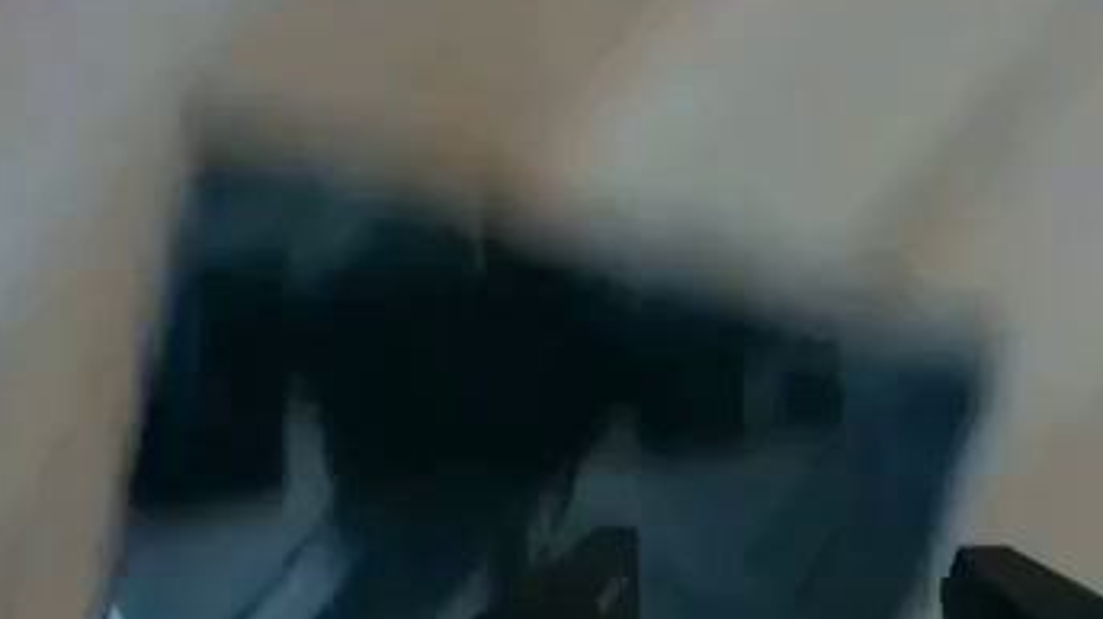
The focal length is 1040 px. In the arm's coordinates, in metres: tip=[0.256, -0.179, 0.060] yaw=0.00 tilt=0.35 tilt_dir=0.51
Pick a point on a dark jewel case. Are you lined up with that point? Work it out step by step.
Dark jewel case: pixel (533, 501)
Where the gripper would land: (652, 454)
Gap right in the image ≈ -0.019 m
Gap up in the image ≈ -0.006 m
Image right, in the arm's axes = (cos(yaw), sin(yaw)) = (cos(0.00), sin(0.00)) = (1.000, 0.000)
Image up, in the arm's axes = (-sin(yaw), cos(yaw)) = (0.000, 1.000)
Move = gap right × image right + gap up × image up = -0.019 × (1.000, 0.000) + (-0.006) × (0.000, 1.000) = (-0.019, -0.006) m
New position = tip + move = (0.256, -0.179) + (-0.019, -0.006) = (0.237, -0.185) m
Distance to move = √((-0.019)² + (-0.006)²) = 0.01992 m
Lined up (within 0.02 m)? 0.01992 < 0.02, so yes
